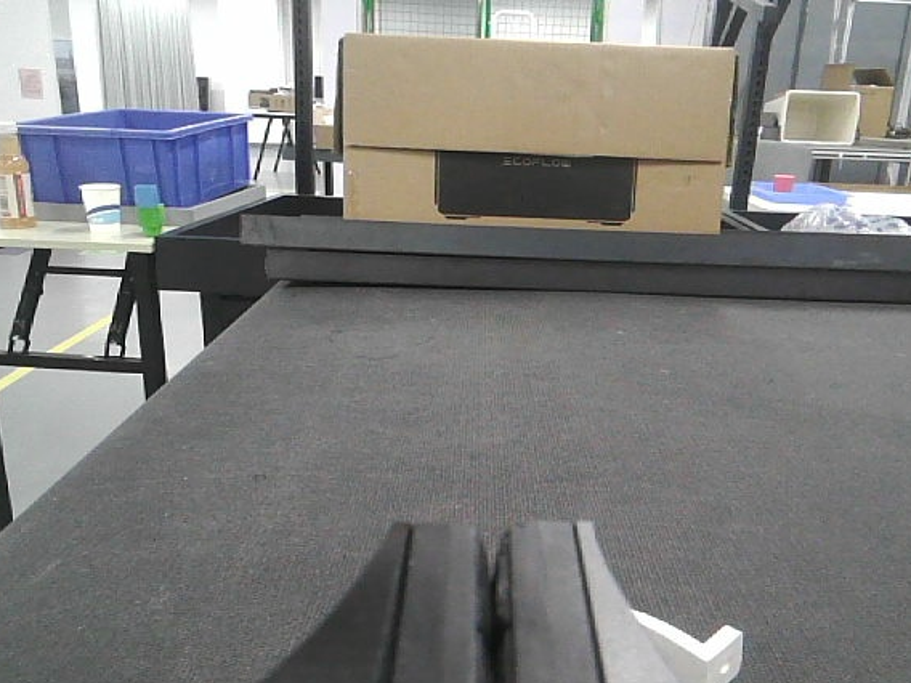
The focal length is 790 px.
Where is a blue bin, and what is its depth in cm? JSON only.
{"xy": [191, 153], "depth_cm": 154.1}
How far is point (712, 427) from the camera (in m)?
0.606
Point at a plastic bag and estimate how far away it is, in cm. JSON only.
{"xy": [828, 217], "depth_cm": 170.5}
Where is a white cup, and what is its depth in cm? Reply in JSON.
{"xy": [101, 196], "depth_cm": 140.6}
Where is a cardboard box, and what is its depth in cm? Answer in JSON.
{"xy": [472, 132], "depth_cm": 94.7}
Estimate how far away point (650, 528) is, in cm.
46.3
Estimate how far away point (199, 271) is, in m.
1.355
